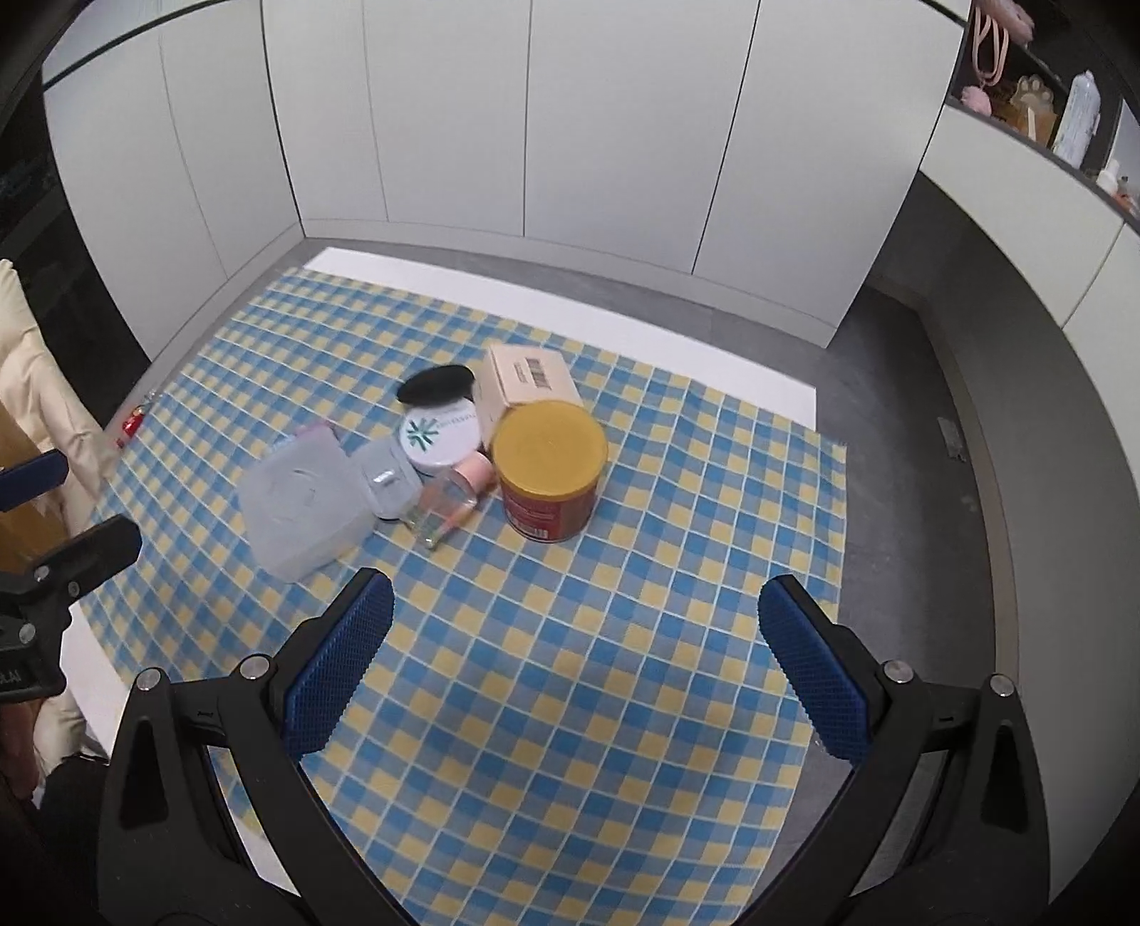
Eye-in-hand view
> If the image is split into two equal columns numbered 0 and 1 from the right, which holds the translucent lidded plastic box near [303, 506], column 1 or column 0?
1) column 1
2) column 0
1)
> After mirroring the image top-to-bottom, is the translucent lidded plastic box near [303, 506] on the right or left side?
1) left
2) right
1)
